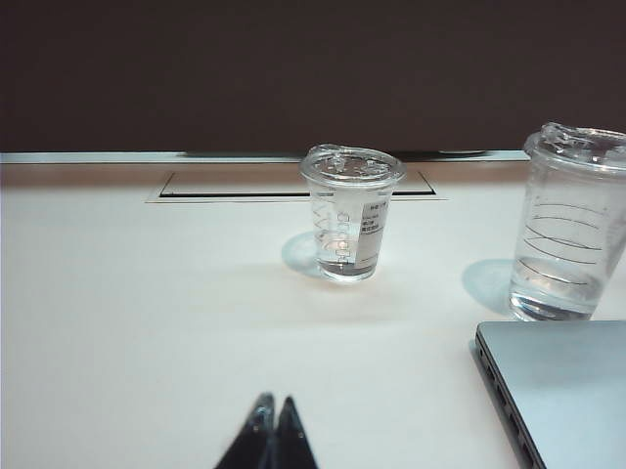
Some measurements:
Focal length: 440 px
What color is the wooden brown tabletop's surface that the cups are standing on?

The tabletop isn't wooden brown; it is white.

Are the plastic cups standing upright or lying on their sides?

Both cups are standing upright.

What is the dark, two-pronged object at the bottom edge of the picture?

It appears to be the tips of the gripper's fingers.

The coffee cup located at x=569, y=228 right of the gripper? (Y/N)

Y.

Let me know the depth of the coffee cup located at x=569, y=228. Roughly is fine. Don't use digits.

Twelve inches.

